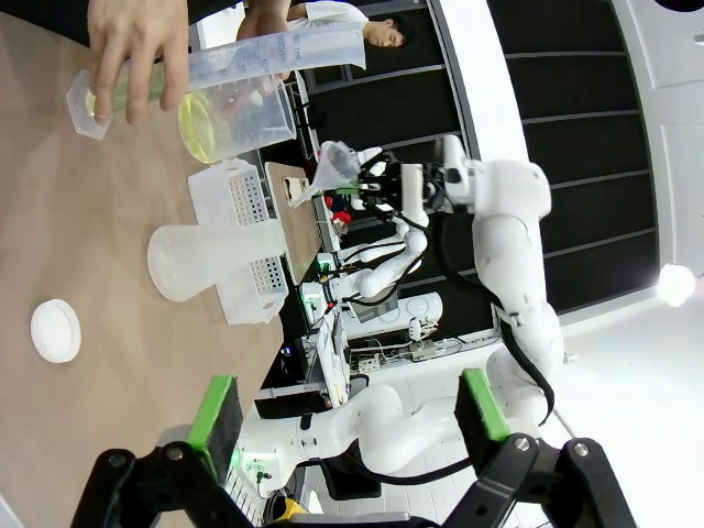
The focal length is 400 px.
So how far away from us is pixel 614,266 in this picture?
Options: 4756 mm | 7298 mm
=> 4756 mm
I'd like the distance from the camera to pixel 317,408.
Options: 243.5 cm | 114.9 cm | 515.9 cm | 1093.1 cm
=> 243.5 cm
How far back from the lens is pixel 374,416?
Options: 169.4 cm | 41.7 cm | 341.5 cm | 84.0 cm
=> 84.0 cm
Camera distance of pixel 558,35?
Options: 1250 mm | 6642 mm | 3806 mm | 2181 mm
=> 3806 mm
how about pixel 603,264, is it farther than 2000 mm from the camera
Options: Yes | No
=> Yes
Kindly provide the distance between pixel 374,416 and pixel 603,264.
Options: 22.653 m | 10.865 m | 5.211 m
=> 5.211 m
